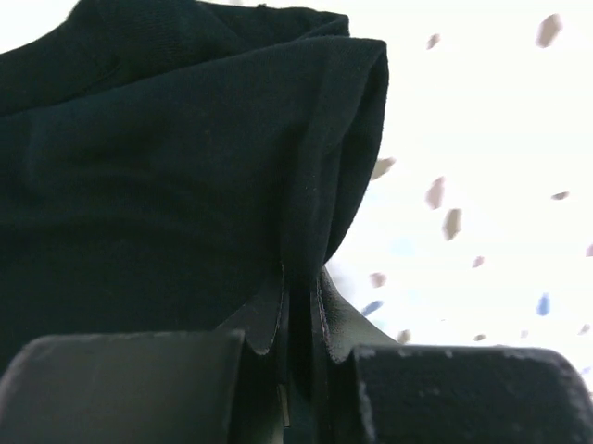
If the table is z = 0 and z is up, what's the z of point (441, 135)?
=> 0.0 cm
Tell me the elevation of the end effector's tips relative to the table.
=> 4.7 cm
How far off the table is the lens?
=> 18.0 cm
